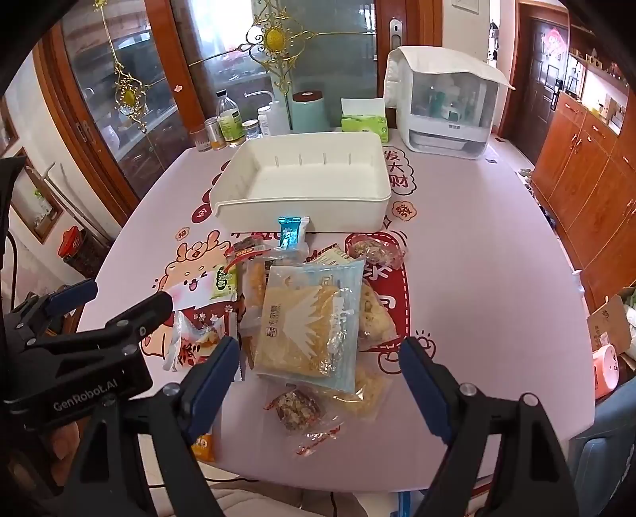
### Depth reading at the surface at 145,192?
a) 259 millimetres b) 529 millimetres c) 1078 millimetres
c

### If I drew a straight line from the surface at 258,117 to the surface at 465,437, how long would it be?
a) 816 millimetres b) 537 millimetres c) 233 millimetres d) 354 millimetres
a

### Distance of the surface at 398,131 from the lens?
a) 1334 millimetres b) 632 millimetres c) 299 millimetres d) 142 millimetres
b

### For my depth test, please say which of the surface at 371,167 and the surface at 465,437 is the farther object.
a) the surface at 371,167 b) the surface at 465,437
a

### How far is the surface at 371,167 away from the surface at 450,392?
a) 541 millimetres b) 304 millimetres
a

